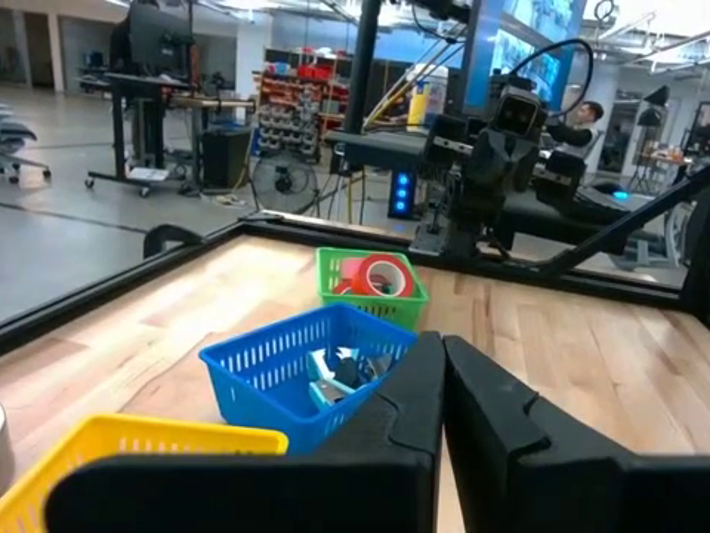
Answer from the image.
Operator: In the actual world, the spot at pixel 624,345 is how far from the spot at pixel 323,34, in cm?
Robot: Approx. 375.5 cm
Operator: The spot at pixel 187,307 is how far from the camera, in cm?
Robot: Approx. 47.7 cm
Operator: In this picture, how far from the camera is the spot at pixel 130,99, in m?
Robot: Approx. 3.459 m
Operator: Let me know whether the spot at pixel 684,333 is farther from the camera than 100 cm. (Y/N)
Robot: N
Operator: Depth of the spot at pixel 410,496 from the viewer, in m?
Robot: Approx. 0.035 m
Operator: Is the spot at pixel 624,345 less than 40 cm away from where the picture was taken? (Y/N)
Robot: N
